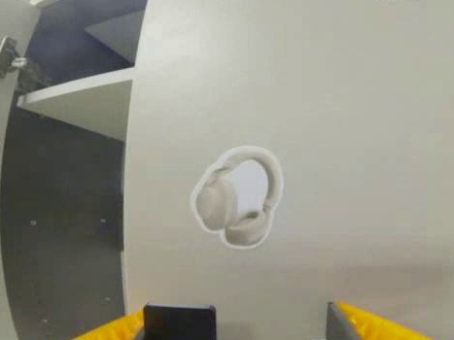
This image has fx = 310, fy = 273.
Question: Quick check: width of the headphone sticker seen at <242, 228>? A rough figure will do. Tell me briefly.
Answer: Around 0.04 m, I'd say.

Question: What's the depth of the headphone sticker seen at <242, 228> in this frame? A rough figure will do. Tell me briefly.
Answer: I'd estimate 0.16 m.

